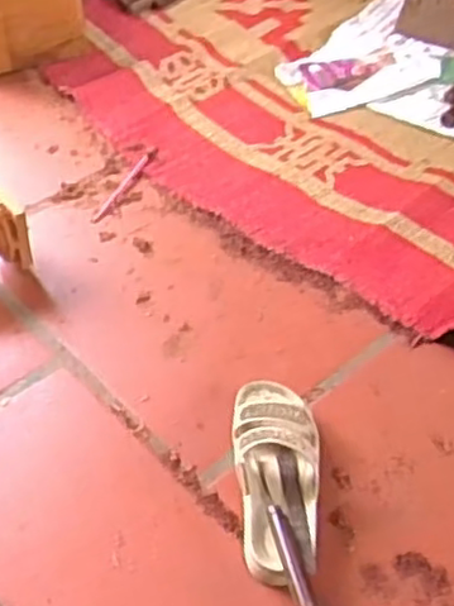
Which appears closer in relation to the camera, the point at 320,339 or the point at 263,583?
the point at 263,583

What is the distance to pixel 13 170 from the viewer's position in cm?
124.9

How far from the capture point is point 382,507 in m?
0.829

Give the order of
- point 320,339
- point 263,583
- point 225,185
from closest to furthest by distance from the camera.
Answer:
point 263,583, point 320,339, point 225,185

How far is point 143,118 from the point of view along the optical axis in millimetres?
1306

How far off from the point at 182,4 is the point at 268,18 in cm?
16.3

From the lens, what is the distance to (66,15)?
4.486 feet

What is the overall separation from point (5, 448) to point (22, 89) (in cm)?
70.4

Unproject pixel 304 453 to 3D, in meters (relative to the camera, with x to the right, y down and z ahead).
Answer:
(0.078, 0.153, 0.816)

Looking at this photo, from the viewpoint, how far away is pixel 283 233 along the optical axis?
1113mm

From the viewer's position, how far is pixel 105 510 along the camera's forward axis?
851 millimetres

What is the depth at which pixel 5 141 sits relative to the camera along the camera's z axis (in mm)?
1301

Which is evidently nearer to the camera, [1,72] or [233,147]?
[233,147]

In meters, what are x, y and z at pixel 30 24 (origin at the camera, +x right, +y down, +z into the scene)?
(-0.316, -0.447, 1.361)

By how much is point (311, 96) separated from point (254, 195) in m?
0.258

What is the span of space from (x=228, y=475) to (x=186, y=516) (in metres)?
0.063

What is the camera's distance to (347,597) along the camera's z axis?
0.763 metres

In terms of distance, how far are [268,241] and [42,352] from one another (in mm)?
332

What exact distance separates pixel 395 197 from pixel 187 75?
1.424 feet

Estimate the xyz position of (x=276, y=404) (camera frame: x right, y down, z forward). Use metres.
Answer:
(0.052, 0.108, 0.857)

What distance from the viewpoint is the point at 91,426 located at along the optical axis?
3.036 feet

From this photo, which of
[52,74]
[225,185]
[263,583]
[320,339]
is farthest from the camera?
[52,74]

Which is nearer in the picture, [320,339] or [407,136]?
[320,339]
